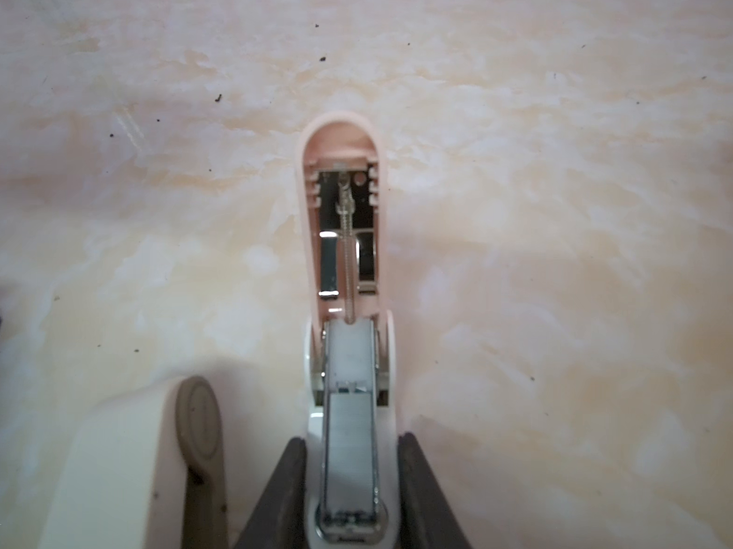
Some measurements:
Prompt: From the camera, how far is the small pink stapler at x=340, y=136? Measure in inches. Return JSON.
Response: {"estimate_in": 3}

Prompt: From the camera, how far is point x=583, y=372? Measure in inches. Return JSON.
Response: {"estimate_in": 4}

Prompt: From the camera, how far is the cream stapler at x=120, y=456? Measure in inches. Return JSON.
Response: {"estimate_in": 3}

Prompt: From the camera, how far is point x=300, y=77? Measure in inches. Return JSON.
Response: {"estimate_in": 9}

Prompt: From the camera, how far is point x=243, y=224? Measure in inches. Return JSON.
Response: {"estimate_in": 6}

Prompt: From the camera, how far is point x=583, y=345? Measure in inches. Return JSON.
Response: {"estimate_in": 5}

